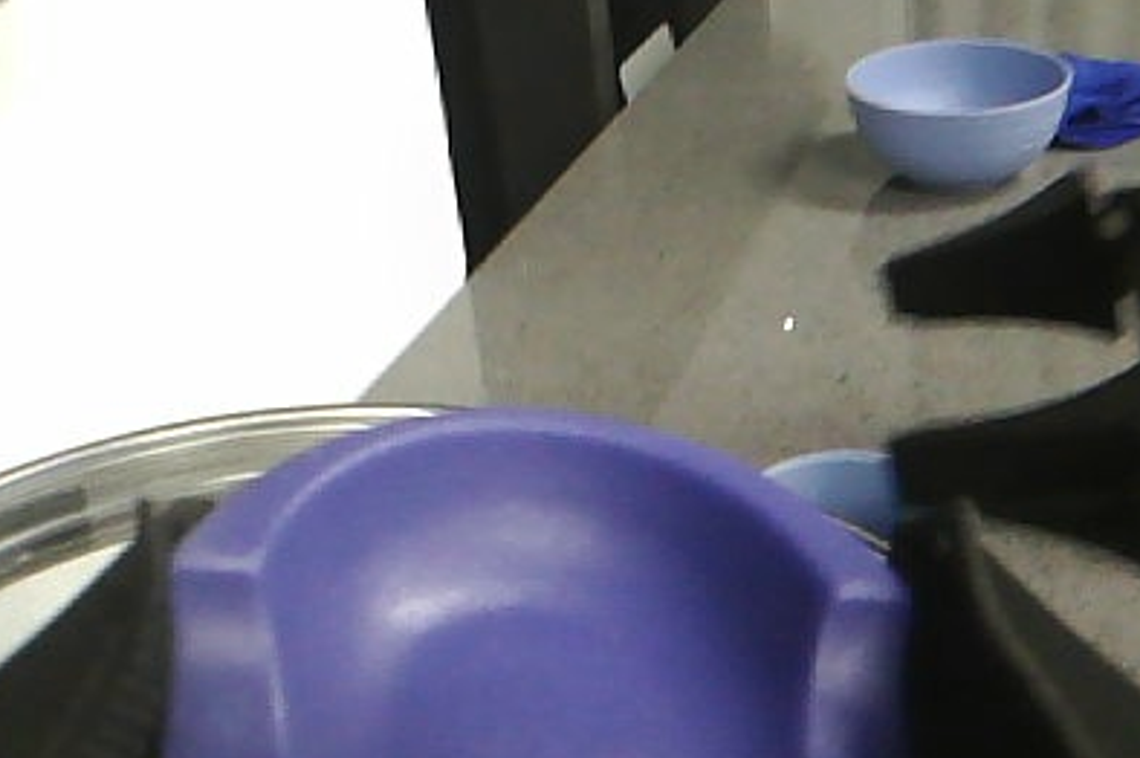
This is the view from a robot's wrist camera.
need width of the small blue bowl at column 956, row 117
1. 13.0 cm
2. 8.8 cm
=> 1
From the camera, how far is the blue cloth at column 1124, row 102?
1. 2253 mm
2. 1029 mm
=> 2
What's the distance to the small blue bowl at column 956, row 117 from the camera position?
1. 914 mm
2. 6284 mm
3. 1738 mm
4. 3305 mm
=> 1
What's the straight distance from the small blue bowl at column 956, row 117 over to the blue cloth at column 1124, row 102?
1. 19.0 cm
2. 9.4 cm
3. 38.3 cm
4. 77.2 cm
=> 1
